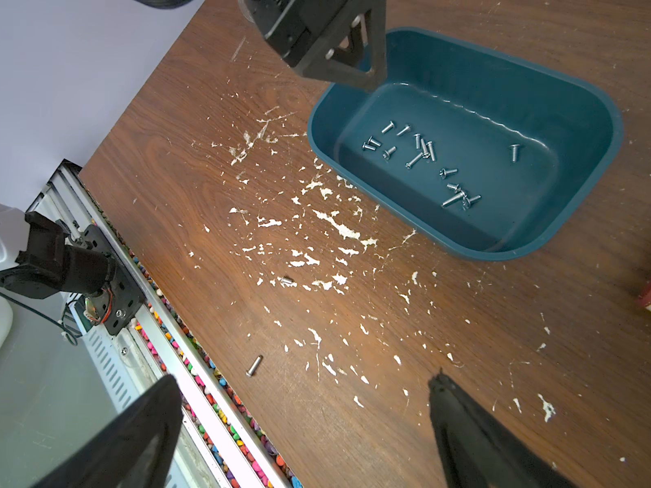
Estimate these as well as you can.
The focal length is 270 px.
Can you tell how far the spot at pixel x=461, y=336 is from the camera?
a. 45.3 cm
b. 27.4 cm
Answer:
b.
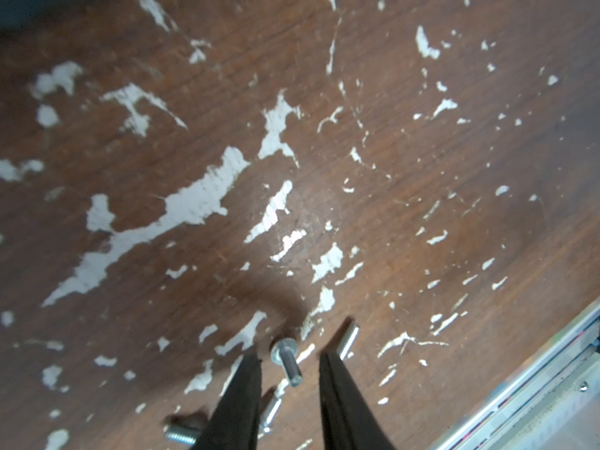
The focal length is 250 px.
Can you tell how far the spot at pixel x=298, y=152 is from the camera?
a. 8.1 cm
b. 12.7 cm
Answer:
a.
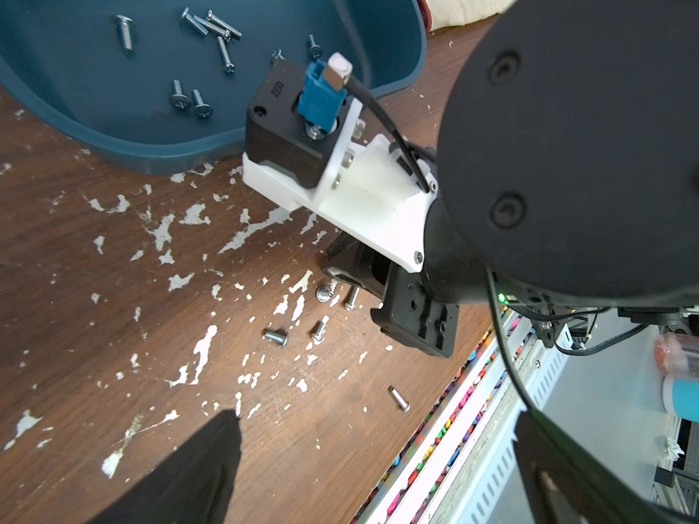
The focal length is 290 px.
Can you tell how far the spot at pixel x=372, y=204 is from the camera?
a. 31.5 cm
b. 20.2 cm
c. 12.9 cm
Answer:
c.
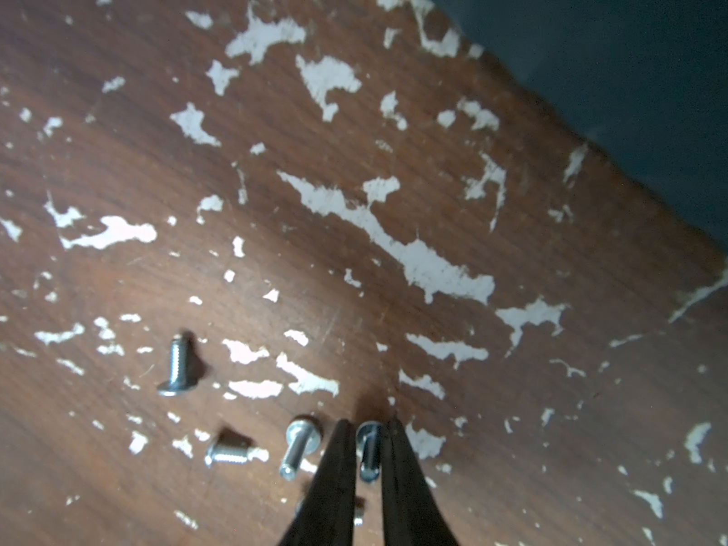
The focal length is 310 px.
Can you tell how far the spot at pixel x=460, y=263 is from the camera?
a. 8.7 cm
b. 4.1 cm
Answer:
a.
